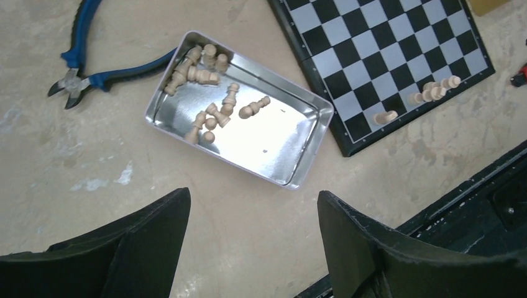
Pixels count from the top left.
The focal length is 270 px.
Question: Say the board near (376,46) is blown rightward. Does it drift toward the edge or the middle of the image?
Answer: The edge

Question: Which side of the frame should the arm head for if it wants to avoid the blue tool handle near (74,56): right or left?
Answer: Right

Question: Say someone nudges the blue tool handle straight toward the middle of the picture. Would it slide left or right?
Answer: Right

